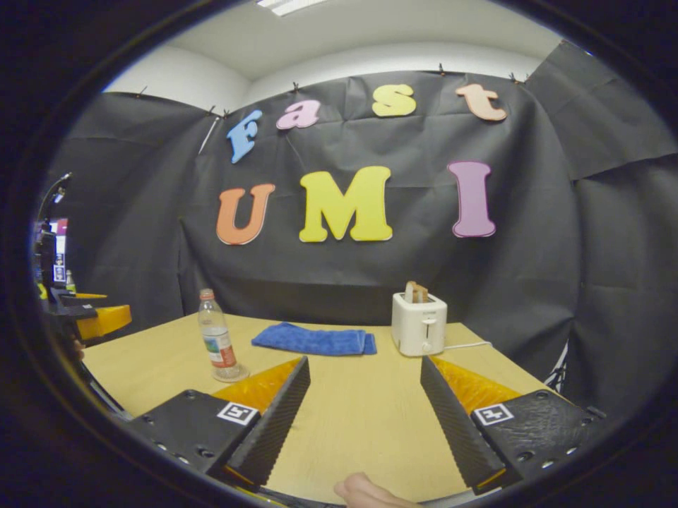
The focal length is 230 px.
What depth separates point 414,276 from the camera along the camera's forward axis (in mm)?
794

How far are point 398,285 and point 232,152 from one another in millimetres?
1197

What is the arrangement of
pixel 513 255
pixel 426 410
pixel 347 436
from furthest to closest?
pixel 513 255
pixel 426 410
pixel 347 436

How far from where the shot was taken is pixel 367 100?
0.90 m

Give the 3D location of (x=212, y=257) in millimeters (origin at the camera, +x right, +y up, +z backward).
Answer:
(-626, -2, -1032)

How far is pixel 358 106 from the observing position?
2.994 feet

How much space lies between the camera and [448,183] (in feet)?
2.44

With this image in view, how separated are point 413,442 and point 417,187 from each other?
84.8 cm

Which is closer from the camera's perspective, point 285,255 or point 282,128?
point 285,255

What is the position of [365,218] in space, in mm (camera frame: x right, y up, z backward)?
(97, 152, -850)

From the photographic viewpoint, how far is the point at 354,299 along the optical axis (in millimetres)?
856

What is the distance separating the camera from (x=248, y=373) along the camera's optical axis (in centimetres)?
46.8

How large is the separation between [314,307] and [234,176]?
2.868 ft

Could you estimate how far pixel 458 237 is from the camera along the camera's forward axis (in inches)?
28.91

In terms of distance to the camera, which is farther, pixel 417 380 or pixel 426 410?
pixel 417 380

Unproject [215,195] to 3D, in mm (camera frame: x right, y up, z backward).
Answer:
(-675, 374, -1108)

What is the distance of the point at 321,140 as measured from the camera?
94.2cm

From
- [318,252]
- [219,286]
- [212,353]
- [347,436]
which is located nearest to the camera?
[347,436]

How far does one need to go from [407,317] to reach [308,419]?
1.232ft

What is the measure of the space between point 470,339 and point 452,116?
3.299 ft

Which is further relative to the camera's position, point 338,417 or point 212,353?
point 212,353

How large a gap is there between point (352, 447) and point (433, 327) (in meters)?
0.41

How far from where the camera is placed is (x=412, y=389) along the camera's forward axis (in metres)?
0.39
